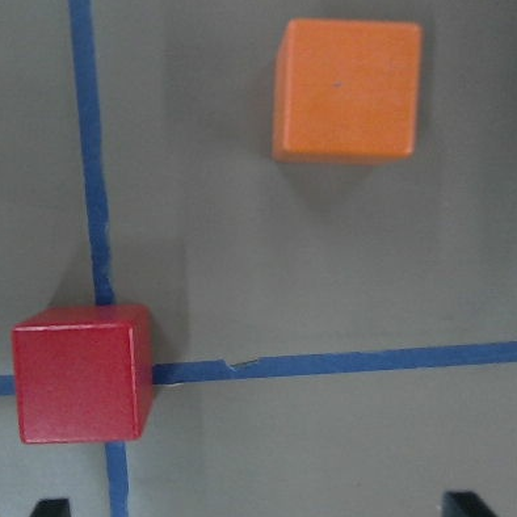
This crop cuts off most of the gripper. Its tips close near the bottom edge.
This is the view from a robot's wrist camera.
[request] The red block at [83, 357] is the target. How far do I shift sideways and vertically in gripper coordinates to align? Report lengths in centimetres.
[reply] 6.1 centimetres left, 2.5 centimetres up.
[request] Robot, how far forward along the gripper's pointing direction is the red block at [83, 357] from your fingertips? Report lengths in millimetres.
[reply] 80 millimetres.
